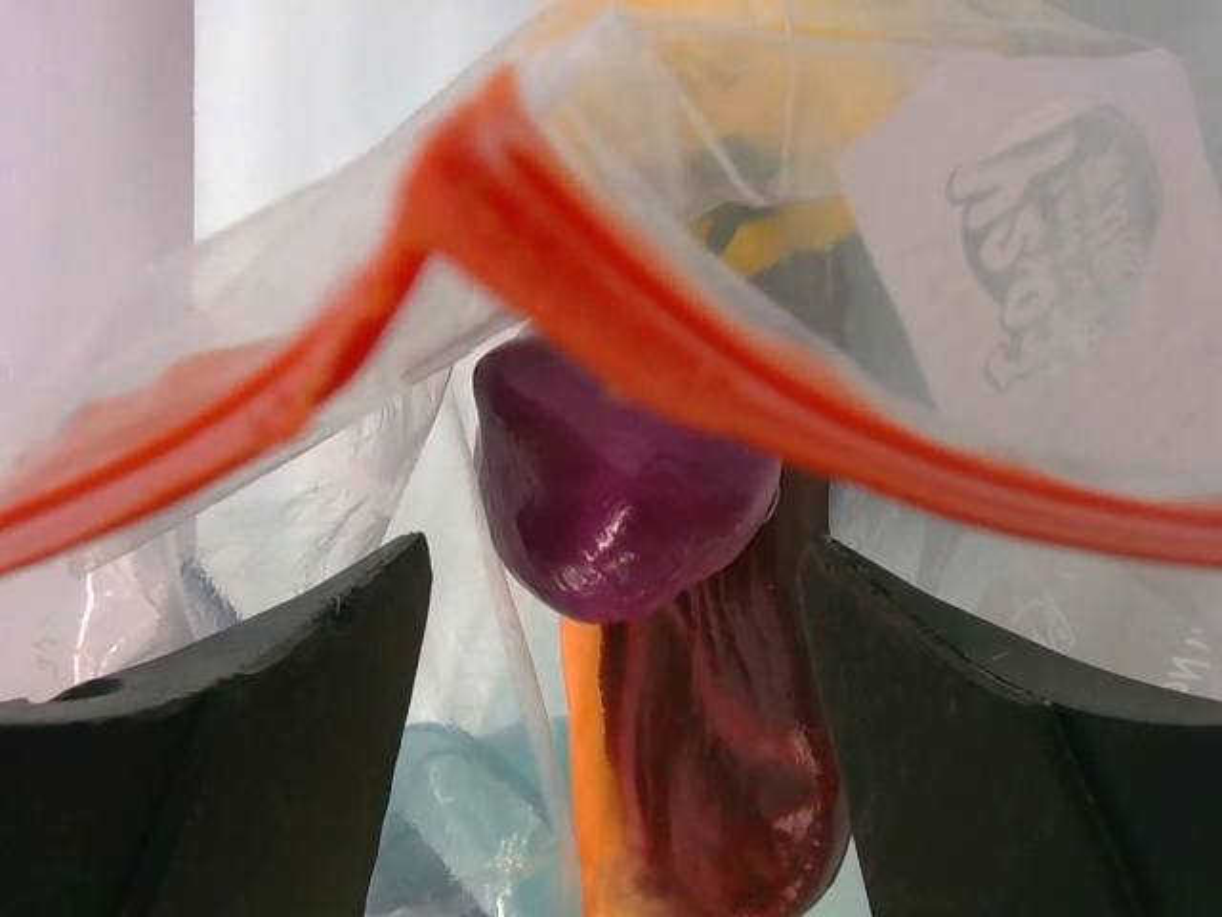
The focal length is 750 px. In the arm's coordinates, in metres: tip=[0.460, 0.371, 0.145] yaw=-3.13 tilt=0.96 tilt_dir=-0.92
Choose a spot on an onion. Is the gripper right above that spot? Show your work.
Onion: at (611, 497)
Where the gripper would land: (609, 541)
Gap right in the picture ≈ 0.000 m
Gap up in the picture ≈ 0.009 m
Picture right, in the arm's axes = (cos(yaw), sin(yaw)) = (cos(-3.13), sin(-3.13)) = (-1.000, -0.012)
Picture up, in the arm's axes = (-sin(yaw), cos(yaw)) = (0.012, -1.000)
Move = gap right × picture right + gap up × picture up = 0.000 × (-1.000, -0.012) + 0.009 × (0.012, -1.000) = (0.000, -0.009) m
New position = tip + move = (0.460, 0.371) + (0.000, -0.009) = (0.460, 0.362) m
Distance to move = √(0.000² + (-0.009)²) = 0.009 m
Lined up (within 0.02 m)? 0.009 < 0.02, so yes
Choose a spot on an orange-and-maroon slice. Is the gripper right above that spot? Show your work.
Orange-and-maroon slice: at (726, 765)
Where the gripper would land: (609, 541)
Gap right in the picture ≈ 0.000 m
Gap up in the picture ≈ -0.071 m
Picture right, in the arm's axes = (cos(yaw), sin(yaw)) = (cos(-3.13), sin(-3.13)) = (-1.000, -0.012)
Picture up, in the arm's axes = (-sin(yaw), cos(yaw)) = (0.012, -1.000)
Move = gap right × picture right + gap up × picture up = 0.000 × (-1.000, -0.012) + (-0.071) × (0.012, -1.000) = (-0.001, 0.071) m
New position = tip + move = (0.460, 0.371) + (-0.001, 0.071) = (0.459, 0.442) m
Distance to move = √((-0.001)² + 0.071²) = 0.071 m
Lined up (within 0.02 m)? 0.071 ≥ 0.02, so no
